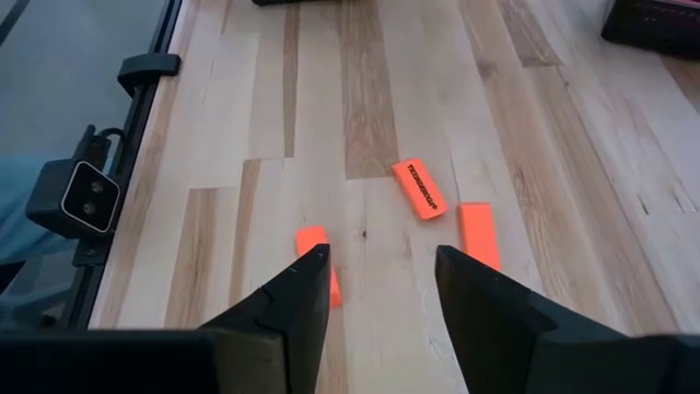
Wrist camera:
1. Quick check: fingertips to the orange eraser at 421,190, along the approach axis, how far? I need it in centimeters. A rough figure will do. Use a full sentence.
In the gripper's forward direction, the gap from the tips to the orange eraser at 421,190 measures 16 cm.
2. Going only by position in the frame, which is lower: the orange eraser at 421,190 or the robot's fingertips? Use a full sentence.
The robot's fingertips are lower in the frame.
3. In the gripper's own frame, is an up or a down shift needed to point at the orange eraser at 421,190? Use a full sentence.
For pointing at the orange eraser at 421,190, the required vertical shift in the gripper's frame is down.
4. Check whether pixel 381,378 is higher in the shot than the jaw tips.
No.
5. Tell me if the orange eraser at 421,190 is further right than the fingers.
Yes
